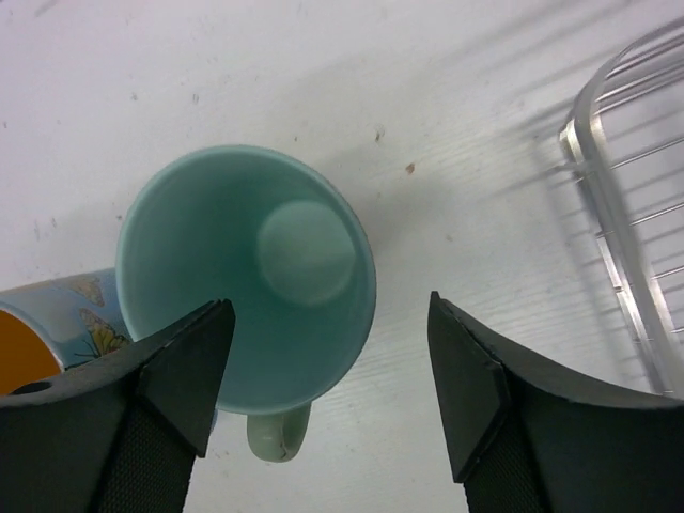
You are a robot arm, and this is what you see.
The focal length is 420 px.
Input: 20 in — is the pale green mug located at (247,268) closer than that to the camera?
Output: yes
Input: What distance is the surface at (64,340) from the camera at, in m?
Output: The depth is 0.177 m.
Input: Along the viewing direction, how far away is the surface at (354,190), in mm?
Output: 252 mm.
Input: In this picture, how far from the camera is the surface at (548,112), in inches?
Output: Around 8.9 in.
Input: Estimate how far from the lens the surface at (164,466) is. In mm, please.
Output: 99 mm or so.
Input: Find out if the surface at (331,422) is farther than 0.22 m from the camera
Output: yes
